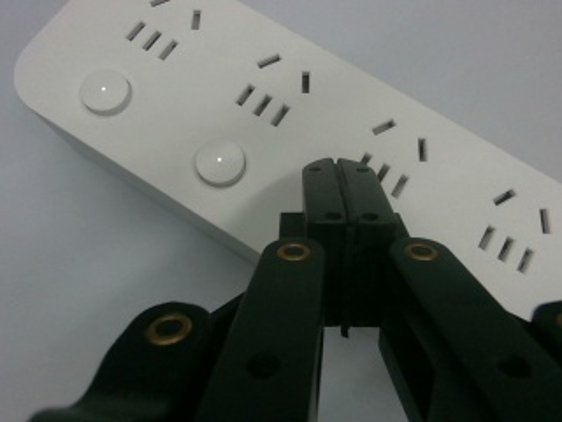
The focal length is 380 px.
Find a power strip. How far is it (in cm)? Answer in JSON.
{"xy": [178, 85], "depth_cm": 11.7}
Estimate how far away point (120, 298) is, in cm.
13.0
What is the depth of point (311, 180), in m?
0.09
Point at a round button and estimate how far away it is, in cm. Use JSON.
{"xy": [106, 87], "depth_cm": 11.4}
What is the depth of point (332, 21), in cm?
16.5
